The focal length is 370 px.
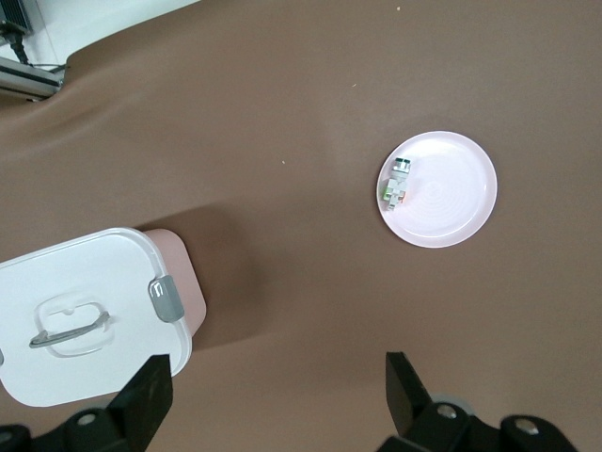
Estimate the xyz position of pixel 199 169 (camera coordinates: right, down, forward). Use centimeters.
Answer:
(-18.2, -10.1, 64.2)

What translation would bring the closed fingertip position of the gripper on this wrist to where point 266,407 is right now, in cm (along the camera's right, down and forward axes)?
(-6.0, 28.8, 53.7)

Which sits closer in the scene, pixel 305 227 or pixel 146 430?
pixel 146 430

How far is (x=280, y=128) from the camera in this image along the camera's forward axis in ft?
2.009

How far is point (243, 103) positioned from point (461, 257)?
450mm

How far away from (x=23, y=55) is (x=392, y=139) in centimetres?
67.1

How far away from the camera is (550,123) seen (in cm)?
55.8

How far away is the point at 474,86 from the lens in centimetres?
56.3

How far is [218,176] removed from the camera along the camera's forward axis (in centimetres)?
64.0

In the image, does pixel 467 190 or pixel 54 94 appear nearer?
pixel 467 190

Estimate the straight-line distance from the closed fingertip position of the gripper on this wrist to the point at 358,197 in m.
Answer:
0.475

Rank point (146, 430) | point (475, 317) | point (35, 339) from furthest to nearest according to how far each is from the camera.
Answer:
1. point (475, 317)
2. point (35, 339)
3. point (146, 430)

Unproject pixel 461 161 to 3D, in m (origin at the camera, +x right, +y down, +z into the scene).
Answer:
(0.253, -0.106, 0.581)

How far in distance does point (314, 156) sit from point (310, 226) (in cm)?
11.9

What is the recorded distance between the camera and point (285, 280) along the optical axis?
655mm

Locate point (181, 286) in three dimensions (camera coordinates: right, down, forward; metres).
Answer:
(-0.194, 0.094, 0.578)

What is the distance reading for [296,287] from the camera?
654 mm

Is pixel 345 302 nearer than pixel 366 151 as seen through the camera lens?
No

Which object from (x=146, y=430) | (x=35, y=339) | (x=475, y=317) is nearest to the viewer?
(x=146, y=430)

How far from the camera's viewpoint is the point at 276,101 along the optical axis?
0.606m

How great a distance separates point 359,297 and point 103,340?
412mm

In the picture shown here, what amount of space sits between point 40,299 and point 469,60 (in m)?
0.747

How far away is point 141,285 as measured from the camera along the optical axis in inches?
20.35

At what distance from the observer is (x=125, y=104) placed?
64.1 cm

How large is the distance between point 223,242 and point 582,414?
0.693m

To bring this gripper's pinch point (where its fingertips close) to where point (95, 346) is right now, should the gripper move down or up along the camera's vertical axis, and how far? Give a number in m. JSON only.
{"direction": "down", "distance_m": 0.118}

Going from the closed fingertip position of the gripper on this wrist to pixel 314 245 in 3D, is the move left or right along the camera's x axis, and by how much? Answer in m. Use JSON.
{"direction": "right", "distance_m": 0.031}
